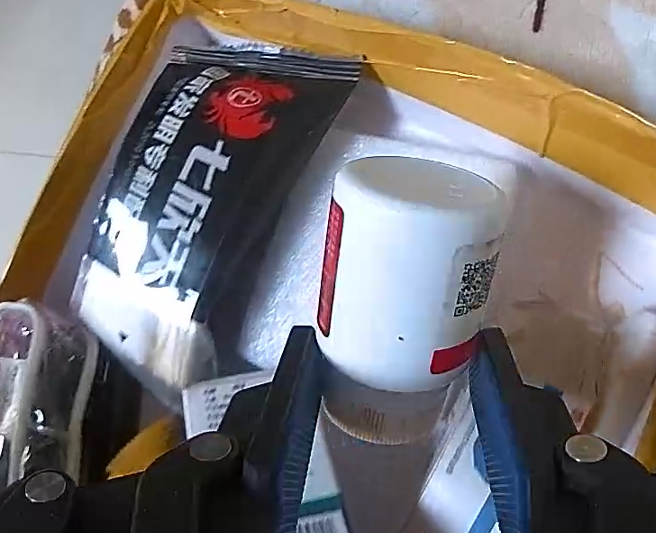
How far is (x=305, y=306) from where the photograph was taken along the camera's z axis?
0.167 metres

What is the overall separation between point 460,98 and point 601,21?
60 millimetres

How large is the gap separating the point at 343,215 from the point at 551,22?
0.380 feet

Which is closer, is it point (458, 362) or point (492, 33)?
point (458, 362)

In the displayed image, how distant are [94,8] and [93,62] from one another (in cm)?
21.7

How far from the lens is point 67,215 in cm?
22.3

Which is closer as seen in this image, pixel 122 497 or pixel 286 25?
pixel 122 497

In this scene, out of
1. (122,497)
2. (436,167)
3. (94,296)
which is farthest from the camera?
(94,296)

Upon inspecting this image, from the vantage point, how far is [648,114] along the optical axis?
13.9cm

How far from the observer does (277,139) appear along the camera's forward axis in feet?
0.522

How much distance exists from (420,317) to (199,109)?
10.0 cm

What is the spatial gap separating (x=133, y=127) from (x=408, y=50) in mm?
89

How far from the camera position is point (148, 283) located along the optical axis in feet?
0.532

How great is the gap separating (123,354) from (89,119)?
100 millimetres

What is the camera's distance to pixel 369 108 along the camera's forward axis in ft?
0.561

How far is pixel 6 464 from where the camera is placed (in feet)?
0.541

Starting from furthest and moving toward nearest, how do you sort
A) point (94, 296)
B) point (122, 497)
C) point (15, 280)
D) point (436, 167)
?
point (15, 280) > point (94, 296) > point (436, 167) > point (122, 497)

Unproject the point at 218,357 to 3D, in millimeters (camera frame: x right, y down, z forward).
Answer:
(-34, 28, 169)

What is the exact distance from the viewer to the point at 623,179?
124 mm

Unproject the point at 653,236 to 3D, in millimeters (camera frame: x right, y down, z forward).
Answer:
(85, -6, 128)

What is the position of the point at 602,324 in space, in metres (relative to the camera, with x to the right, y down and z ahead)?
(0.070, 0.016, 0.131)

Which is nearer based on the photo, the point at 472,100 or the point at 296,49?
the point at 472,100

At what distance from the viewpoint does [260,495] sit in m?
0.078
